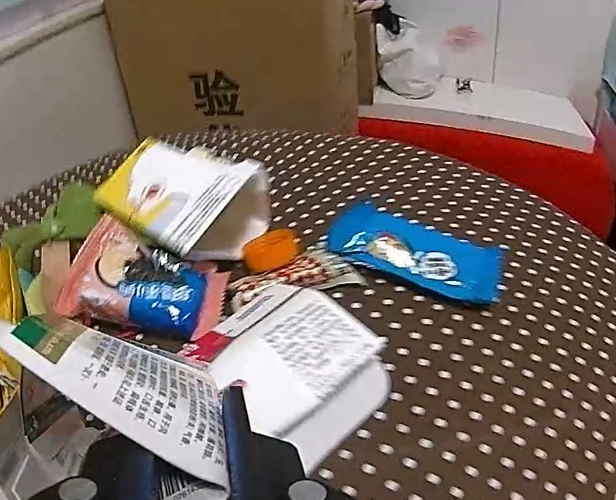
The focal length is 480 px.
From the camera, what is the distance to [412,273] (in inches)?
9.93

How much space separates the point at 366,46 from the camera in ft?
3.839

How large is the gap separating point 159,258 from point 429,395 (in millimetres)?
150

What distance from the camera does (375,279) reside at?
0.260 meters

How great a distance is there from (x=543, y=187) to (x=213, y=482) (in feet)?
4.356

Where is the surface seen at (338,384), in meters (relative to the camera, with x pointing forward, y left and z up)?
(0.179, -0.013, -0.051)

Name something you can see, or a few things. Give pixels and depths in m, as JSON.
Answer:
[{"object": "yellow-and-white box", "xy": [190, 204], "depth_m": 0.246}, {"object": "glossy blue packet", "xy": [419, 262], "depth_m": 0.257}, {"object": "pink-and-blue snack wrapper", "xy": [140, 285], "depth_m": 0.222}, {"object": "flattened white printed carton", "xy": [144, 402], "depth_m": 0.099}, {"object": "cardboard box", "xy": [237, 46], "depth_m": 0.832}]

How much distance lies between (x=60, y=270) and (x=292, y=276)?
124mm

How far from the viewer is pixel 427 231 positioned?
272mm

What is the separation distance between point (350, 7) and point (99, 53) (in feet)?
1.837

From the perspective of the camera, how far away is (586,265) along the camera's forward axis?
266 millimetres

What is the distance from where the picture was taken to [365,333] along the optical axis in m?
0.192

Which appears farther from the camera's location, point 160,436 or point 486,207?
point 486,207

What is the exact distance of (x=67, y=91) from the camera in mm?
801

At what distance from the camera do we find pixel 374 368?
19.4 cm

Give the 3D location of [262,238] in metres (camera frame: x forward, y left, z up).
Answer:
(0.270, 0.026, 0.007)

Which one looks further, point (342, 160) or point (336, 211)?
point (342, 160)

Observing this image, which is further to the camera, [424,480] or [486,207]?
[486,207]
